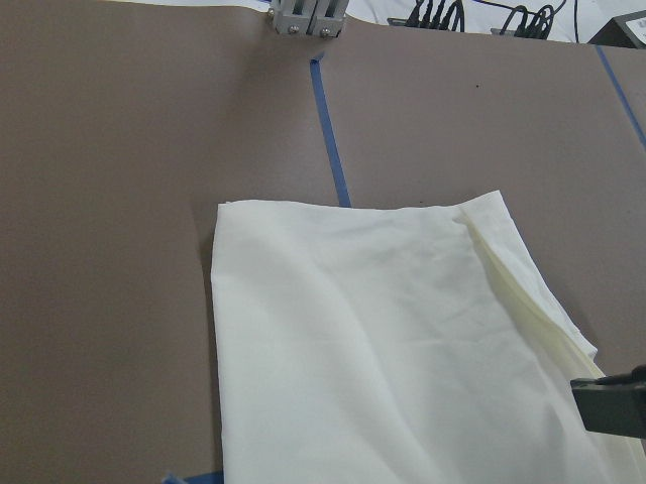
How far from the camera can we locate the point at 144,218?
1.135ft

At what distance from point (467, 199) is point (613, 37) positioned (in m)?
0.512

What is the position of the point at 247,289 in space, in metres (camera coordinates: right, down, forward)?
(-0.055, 0.033, 0.341)

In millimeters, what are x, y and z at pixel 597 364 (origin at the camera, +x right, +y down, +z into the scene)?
(238, 105, 408)

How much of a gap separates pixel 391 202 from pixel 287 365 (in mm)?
174

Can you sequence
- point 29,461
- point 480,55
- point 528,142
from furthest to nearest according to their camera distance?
point 480,55
point 528,142
point 29,461

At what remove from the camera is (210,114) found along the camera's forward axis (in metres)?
0.398

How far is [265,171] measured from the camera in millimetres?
392

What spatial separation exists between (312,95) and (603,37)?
0.580 meters

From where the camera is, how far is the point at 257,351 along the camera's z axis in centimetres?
32.5

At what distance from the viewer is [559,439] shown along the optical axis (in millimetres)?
355

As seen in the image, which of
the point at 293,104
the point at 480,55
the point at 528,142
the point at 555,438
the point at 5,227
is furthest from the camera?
the point at 480,55

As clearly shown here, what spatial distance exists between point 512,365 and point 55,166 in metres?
0.378

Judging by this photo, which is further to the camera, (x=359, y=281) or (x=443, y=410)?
(x=359, y=281)

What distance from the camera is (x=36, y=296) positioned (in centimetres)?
30.4

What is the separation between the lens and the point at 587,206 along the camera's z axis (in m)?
0.484

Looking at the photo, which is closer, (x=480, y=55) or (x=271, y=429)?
(x=271, y=429)

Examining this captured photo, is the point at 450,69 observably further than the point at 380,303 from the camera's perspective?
Yes

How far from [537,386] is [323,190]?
0.764ft

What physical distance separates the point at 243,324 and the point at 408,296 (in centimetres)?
13.4

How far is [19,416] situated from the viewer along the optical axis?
10.86 inches

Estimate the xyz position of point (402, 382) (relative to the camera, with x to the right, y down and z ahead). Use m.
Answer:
(0.057, 0.100, 0.339)

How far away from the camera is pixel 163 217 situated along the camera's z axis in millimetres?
351
